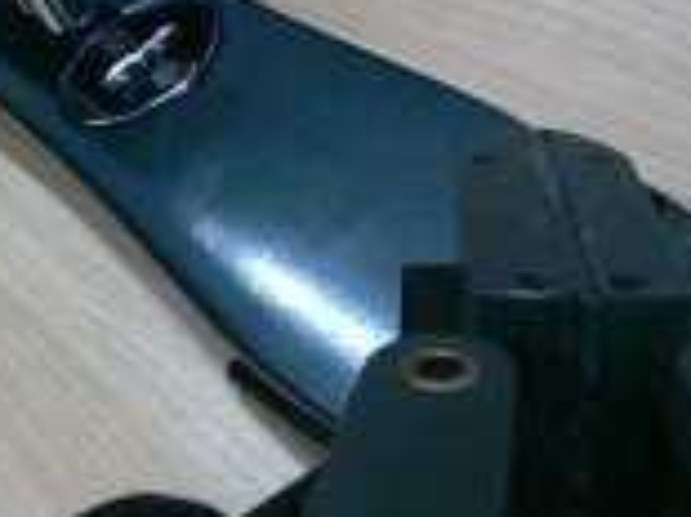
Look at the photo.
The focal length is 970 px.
(1) depth of the spot at 135,55
Solution: 6.1 in
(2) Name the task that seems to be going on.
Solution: Gripping a glossy dark object.
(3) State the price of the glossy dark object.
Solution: Can't tell from the photo.
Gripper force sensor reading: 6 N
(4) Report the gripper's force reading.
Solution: The gripper's force reading is 6 N.
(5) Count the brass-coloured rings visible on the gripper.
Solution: One.
